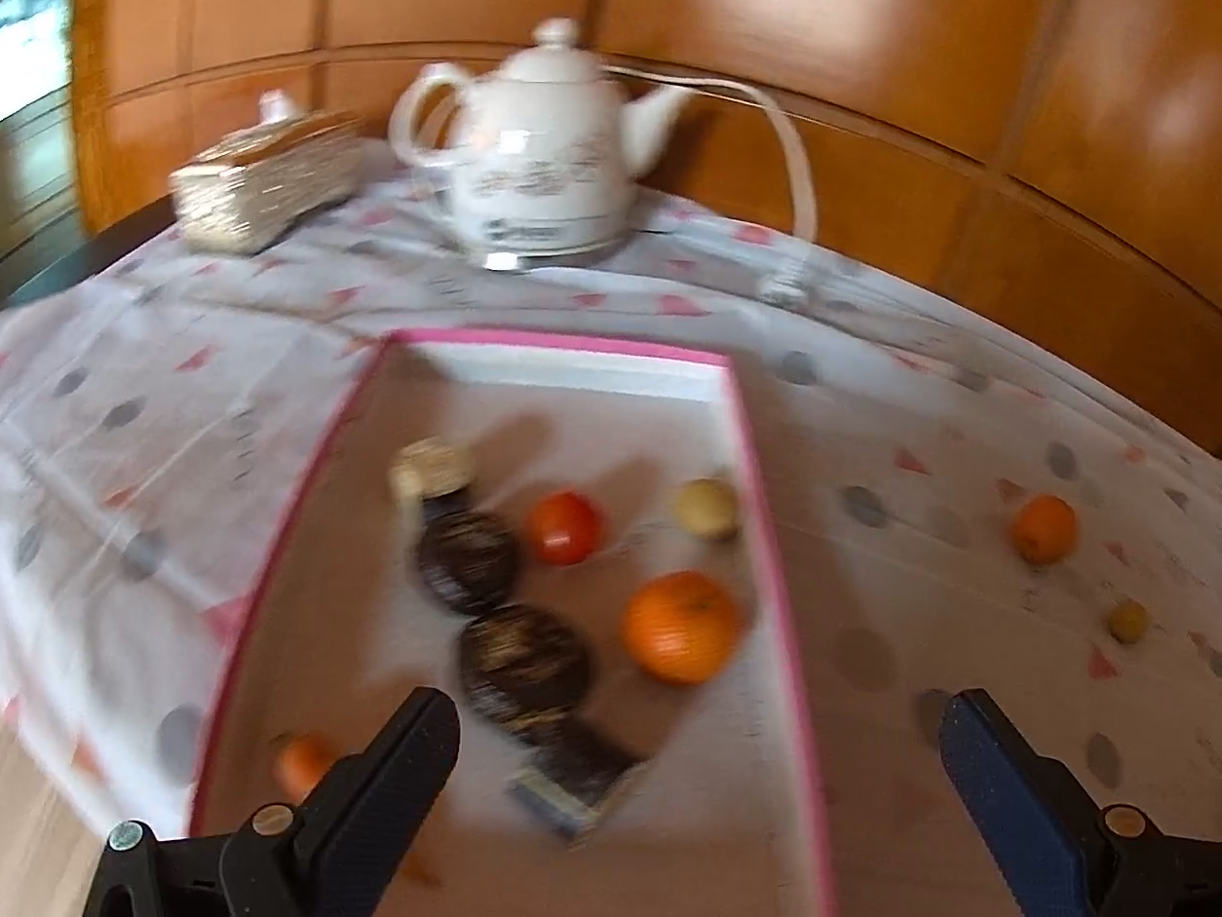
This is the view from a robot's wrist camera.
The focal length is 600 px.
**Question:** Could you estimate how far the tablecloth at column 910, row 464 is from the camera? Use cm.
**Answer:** 34.0

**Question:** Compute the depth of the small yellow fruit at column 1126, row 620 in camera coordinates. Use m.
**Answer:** 0.279

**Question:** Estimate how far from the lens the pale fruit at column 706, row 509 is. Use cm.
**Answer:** 24.9

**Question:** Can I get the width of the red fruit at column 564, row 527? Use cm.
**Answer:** 2.9

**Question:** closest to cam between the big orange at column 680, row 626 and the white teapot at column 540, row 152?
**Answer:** big orange

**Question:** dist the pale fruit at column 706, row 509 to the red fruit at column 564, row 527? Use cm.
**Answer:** 6.1

